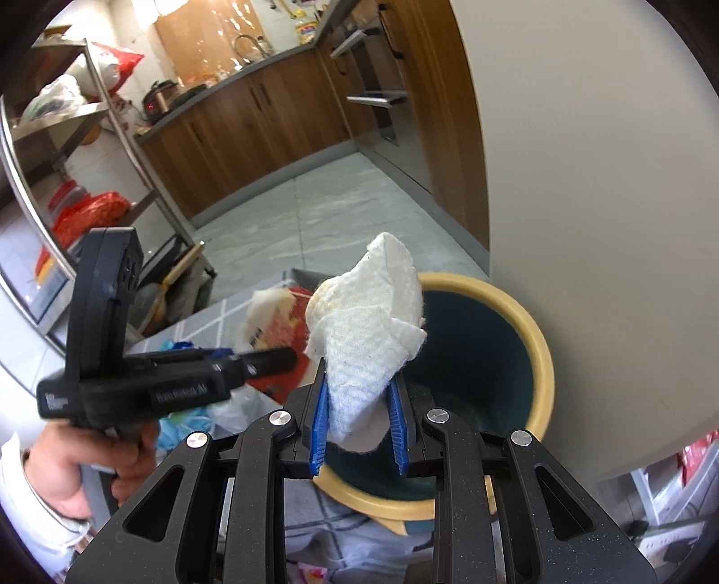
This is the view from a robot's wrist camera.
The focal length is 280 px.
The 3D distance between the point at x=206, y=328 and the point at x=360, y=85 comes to 0.955 m.
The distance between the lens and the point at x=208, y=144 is 1.281 m.
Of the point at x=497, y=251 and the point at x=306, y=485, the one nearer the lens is the point at x=306, y=485.
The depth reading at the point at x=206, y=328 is 0.444 m.
